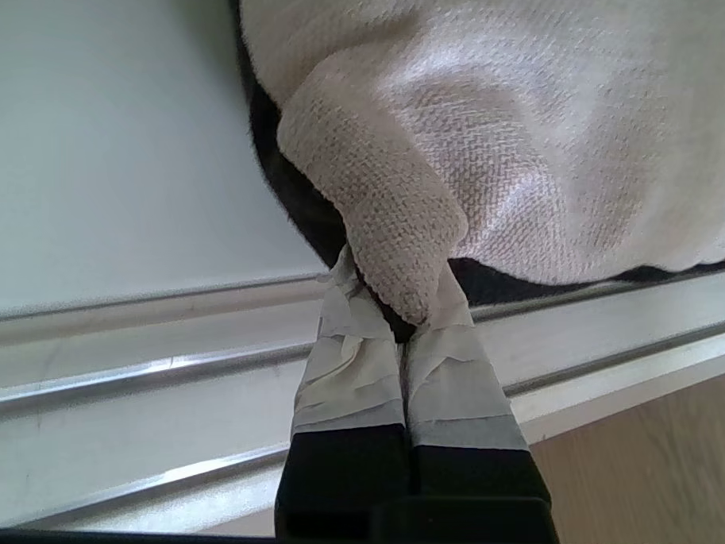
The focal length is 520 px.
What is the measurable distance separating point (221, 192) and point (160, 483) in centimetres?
12.0

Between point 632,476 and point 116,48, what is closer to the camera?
point 116,48

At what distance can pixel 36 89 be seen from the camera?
0.597 feet

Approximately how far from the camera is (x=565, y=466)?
0.37 metres

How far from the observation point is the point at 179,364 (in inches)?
8.14

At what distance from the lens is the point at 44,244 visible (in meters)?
0.18

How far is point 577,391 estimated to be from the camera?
0.31m

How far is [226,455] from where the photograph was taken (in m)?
0.21

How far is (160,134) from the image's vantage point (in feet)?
0.66

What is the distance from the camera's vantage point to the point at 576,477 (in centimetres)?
37.7

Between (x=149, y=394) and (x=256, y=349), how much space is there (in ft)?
0.15

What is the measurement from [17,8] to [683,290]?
413 mm

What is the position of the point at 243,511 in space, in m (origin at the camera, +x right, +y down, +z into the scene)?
(-0.051, 0.101, 0.214)

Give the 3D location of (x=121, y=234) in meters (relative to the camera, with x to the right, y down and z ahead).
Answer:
(-0.093, -0.014, 0.195)

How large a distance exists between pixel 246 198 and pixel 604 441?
0.33 m

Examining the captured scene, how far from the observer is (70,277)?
188 millimetres

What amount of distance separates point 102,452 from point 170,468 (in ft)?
0.09

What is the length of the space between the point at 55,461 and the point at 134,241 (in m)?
0.09

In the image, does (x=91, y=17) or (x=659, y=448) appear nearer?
(x=91, y=17)

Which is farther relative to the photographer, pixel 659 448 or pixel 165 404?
pixel 659 448

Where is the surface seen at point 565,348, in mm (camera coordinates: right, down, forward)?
(119, 45, 308)
